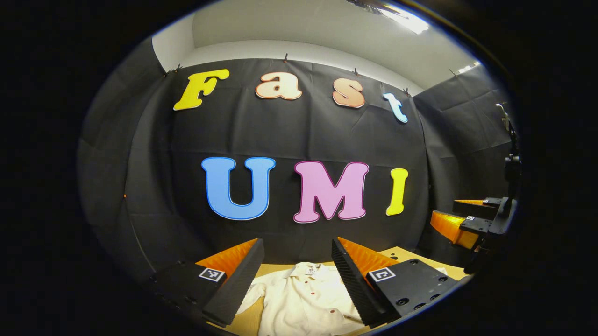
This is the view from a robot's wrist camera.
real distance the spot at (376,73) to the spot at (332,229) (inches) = 54.9
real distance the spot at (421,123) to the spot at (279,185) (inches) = 42.2
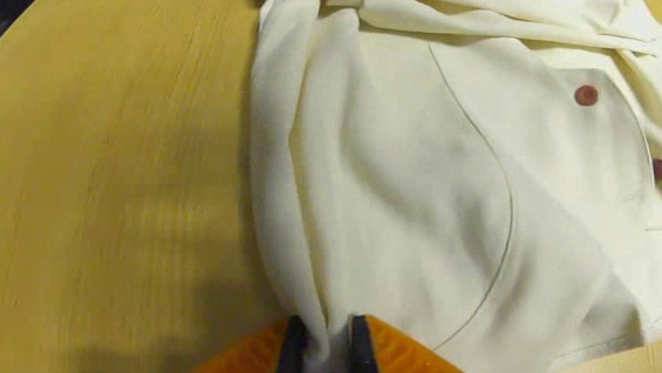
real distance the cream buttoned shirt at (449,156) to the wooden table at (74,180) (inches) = 8.5
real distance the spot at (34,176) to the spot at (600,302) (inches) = 13.0
